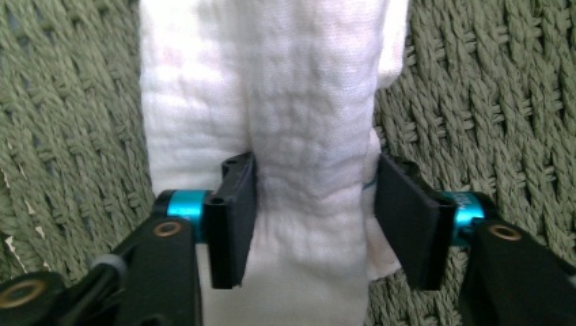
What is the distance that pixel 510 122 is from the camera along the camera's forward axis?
0.330 ft

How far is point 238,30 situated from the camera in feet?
0.262

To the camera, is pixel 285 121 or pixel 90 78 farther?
pixel 90 78

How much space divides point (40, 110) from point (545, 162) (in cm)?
18.4

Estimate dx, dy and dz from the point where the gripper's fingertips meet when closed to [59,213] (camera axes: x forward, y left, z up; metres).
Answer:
(0.003, 0.100, -0.014)

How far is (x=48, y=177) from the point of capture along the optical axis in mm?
112

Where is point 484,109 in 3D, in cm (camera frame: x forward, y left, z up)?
(10.0, -6.8, 1.8)

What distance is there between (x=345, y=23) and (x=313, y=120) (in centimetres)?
2.4

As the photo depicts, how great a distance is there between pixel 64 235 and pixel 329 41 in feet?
0.408

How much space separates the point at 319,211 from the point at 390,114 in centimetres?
4.4

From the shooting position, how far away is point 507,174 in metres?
0.105

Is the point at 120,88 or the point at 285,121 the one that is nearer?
the point at 285,121

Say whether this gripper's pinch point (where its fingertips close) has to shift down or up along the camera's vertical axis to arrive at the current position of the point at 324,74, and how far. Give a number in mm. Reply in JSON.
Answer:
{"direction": "up", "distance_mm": 29}

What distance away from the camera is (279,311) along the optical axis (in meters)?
0.095

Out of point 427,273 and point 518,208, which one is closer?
point 427,273

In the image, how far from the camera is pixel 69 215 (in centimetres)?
11.5

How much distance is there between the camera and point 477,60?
0.318 feet

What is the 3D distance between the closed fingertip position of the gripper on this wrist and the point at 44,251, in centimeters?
11.4

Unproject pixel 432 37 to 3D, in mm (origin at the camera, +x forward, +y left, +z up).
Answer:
(96, -48, 41)

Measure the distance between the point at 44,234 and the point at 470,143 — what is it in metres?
0.167

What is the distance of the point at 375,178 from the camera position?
0.298 ft

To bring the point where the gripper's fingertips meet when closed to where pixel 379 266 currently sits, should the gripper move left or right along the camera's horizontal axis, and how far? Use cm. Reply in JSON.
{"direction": "right", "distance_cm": 2.0}

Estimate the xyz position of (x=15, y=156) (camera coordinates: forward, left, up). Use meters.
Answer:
(0.111, 0.103, 0.002)

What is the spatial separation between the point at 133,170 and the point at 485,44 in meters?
0.131

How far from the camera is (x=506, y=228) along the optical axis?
0.208ft
